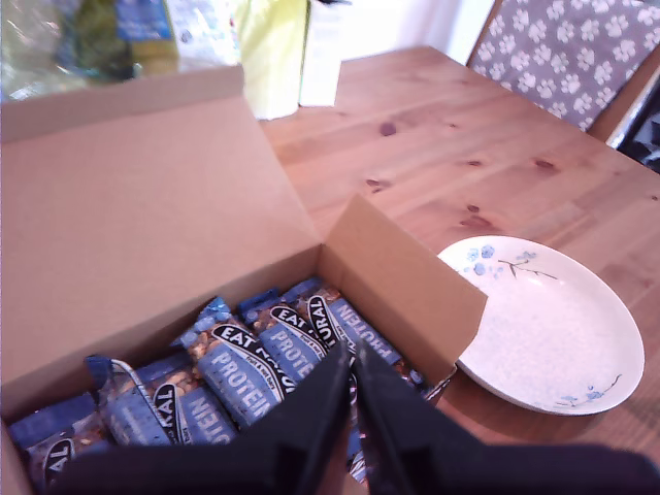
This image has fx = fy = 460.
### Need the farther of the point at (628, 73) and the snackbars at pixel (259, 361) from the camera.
The point at (628, 73).

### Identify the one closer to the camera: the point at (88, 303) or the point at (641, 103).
The point at (88, 303).

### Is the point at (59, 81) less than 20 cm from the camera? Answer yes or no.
No.

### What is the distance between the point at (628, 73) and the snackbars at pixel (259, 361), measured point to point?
Roughly 79.8 cm.

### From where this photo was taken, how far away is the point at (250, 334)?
Roughly 31.1 cm.

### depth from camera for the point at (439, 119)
Roughly 73.5 cm.

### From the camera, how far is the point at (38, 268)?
Roughly 27.7 cm.

